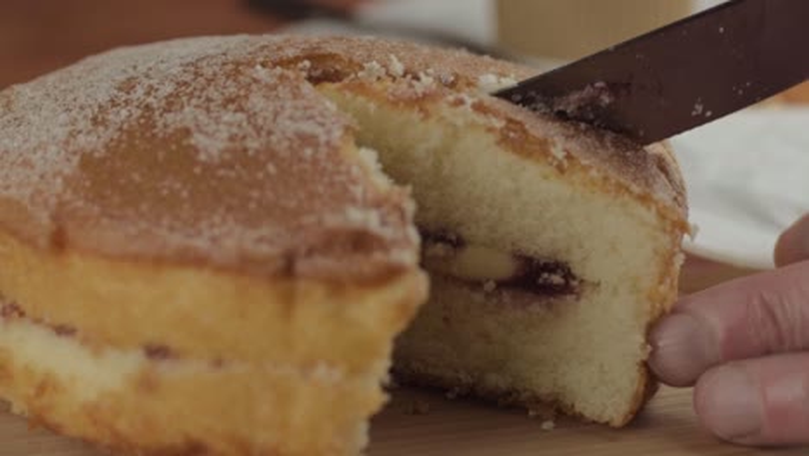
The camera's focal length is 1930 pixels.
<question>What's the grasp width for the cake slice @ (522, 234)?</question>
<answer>2.5 inches</answer>
